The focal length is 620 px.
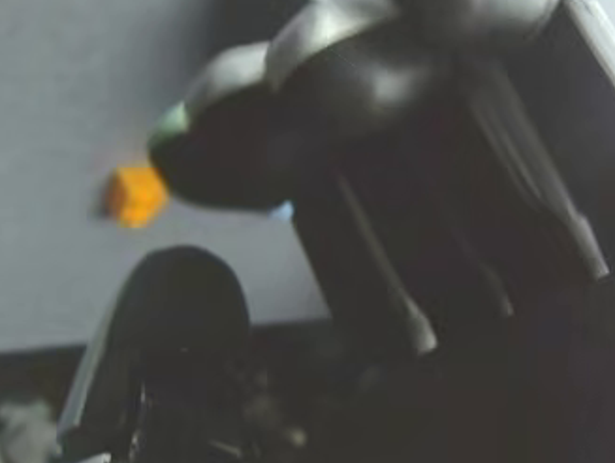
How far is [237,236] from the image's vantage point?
526mm

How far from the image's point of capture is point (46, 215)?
0.39 meters

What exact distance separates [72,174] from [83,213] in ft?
0.13

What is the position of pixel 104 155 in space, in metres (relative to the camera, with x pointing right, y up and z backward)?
(-0.109, 0.042, -0.368)

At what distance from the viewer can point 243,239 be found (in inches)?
21.11

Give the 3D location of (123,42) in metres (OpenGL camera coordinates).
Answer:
(-0.084, 0.088, -0.310)

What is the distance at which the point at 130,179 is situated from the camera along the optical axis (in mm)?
385

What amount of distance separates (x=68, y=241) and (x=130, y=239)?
42 millimetres

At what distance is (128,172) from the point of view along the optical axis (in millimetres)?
386

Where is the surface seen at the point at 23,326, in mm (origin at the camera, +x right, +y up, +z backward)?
(-191, -65, -470)

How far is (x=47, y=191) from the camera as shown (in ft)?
1.22

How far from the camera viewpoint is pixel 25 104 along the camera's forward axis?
31.4 cm

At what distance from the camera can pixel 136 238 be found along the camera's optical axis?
45.3 cm

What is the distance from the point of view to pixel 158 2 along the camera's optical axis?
0.987ft
